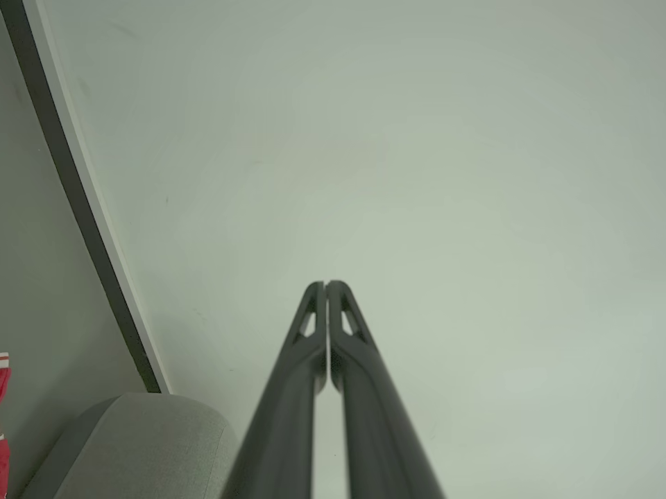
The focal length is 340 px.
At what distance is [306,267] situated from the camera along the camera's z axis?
72.6 centimetres

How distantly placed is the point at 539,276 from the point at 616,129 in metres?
0.311

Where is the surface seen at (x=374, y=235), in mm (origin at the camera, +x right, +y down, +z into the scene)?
(86, -27, 694)

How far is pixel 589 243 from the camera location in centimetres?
70.9

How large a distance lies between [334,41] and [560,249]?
23.79 inches

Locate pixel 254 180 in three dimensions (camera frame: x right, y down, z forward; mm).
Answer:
(-145, -129, 633)

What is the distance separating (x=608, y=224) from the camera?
0.690 meters

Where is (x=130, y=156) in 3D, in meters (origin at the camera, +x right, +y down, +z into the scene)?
(-0.372, -0.171, 0.607)

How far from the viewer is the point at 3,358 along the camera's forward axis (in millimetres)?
333

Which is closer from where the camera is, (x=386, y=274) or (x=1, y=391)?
(x=1, y=391)

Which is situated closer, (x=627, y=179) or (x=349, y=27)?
(x=349, y=27)

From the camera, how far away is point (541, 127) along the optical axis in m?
0.600

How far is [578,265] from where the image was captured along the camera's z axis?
0.735 m

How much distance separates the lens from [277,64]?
1.781 ft

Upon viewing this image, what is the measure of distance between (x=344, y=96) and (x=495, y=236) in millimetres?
408

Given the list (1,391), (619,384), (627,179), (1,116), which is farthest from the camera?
(619,384)

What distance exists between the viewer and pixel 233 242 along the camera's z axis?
69.5 centimetres

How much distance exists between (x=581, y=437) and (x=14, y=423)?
4.750 ft

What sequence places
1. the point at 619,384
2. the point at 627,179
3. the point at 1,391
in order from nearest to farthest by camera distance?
the point at 1,391 < the point at 627,179 < the point at 619,384

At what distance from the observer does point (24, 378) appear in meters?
0.528

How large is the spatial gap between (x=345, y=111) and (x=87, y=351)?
0.717m

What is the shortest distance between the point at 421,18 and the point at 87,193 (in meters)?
0.661

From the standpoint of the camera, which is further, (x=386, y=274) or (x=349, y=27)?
(x=386, y=274)
